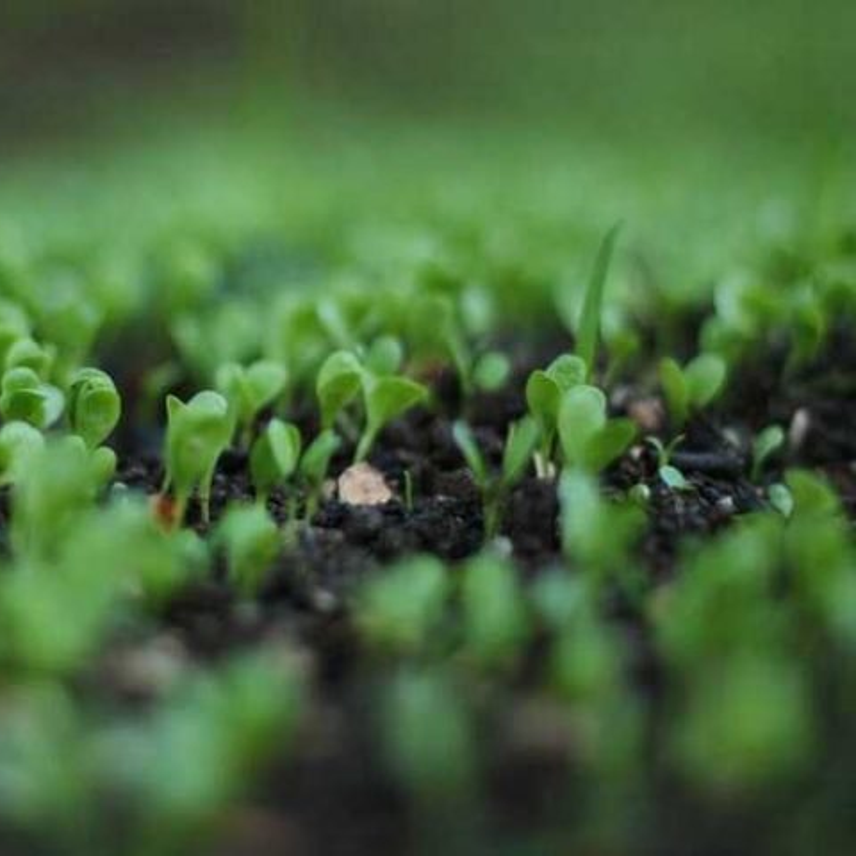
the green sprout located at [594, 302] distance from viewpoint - 39 cm.
